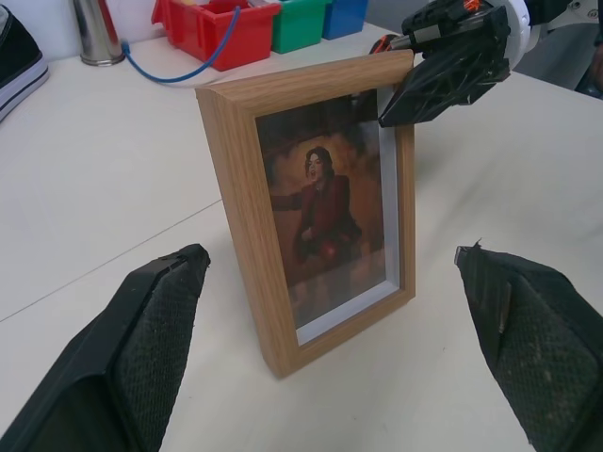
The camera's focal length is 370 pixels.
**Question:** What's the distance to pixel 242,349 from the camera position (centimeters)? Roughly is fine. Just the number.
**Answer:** 25

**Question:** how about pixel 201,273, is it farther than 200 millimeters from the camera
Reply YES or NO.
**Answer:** NO

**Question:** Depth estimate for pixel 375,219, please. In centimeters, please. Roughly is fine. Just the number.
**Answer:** 24

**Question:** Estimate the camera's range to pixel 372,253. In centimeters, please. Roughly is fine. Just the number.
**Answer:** 25

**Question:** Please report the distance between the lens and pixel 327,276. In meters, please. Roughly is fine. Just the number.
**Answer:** 0.23

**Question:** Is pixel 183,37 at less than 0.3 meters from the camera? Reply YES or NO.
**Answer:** NO

